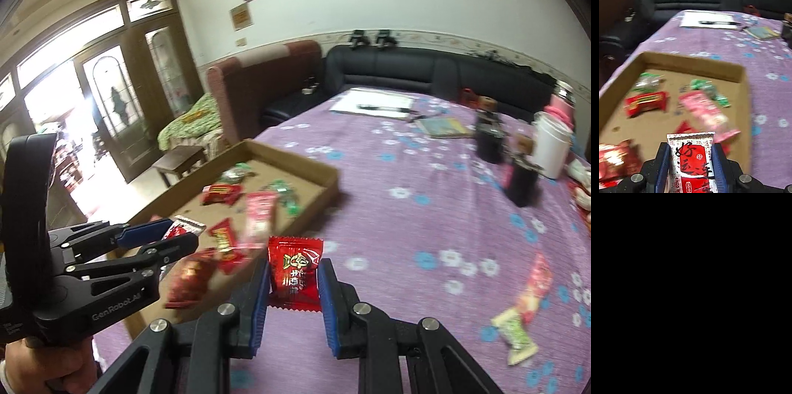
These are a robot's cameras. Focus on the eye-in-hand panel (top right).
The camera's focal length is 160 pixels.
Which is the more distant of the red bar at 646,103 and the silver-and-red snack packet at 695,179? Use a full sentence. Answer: Measured from the camera, the farther of the red bar at 646,103 and the silver-and-red snack packet at 695,179 is the red bar.
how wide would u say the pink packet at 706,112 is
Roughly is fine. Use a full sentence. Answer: To fit around the pink packet at 706,112, the fingers should spread 3 centimetres.
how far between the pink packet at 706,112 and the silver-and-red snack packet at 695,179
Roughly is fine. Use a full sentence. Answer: The silver-and-red snack packet at 695,179 lies at a distance from the pink packet at 706,112 of about 12 centimetres.
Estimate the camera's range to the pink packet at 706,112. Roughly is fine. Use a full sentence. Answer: Judging by eye, the pink packet at 706,112 is 22 centimetres from the camera.
